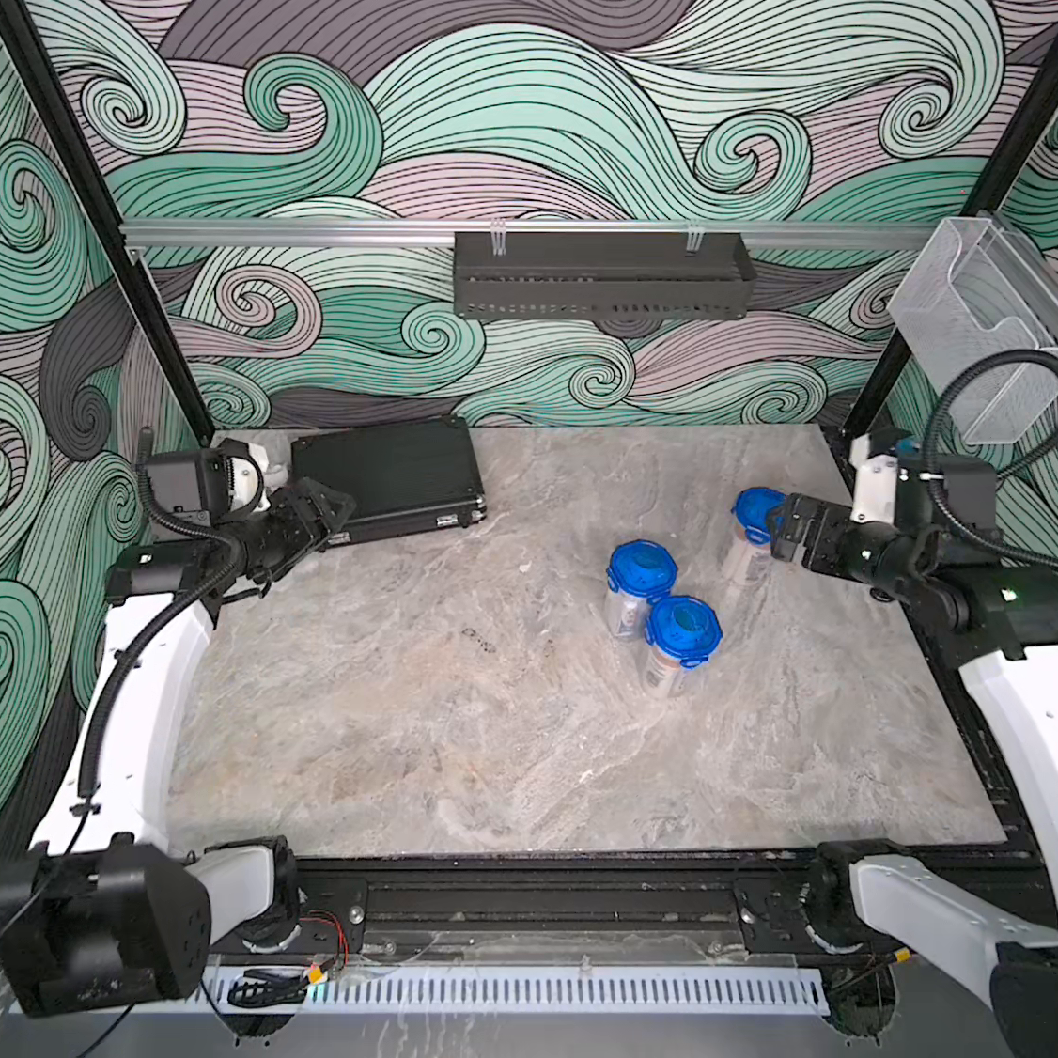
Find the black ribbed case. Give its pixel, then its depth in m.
(412, 476), 1.134 m
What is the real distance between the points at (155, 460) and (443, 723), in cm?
50.6
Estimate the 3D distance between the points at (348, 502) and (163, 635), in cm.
29.6
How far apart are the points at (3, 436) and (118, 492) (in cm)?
24.5
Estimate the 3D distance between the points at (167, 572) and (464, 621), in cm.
52.4
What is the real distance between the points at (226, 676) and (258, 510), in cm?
36.6
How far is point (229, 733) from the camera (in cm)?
88.5
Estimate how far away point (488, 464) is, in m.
1.185
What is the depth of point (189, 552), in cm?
53.8
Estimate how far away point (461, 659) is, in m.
0.958
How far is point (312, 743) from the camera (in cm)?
87.7
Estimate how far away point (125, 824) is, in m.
0.399
